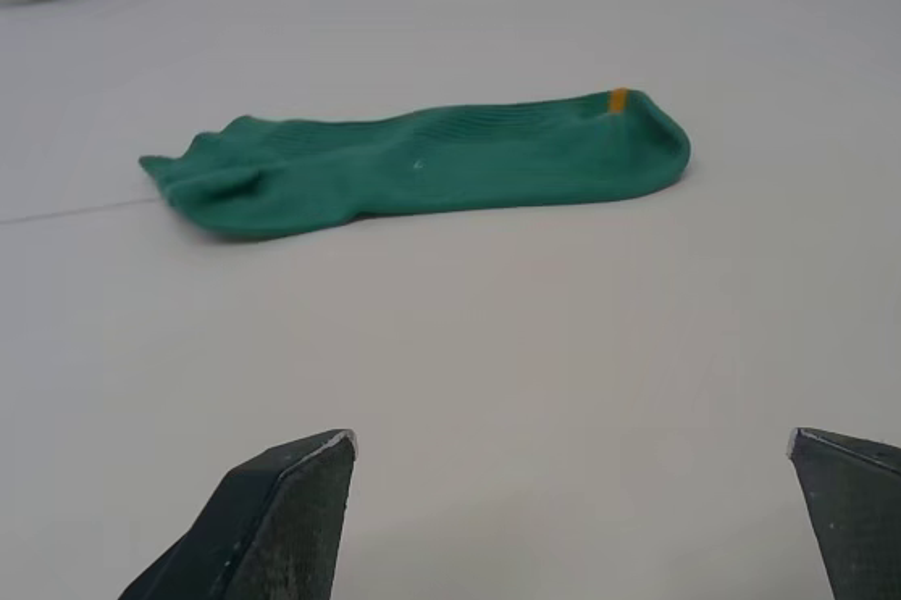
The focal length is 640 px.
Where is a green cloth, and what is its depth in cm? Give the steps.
Pixel: (255, 178)
Edge pixels: (157, 184), (688, 145)
Apparent size = √((688 - 157)² + (184 - 145)²) = 532 px
Physical size ≈ 22.3 cm
Distance = focal length × physical size / apparent size = 640 × 22.3 / 532 = 26.8 cm
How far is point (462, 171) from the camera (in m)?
0.27
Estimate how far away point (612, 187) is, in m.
0.26
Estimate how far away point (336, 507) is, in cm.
9.3
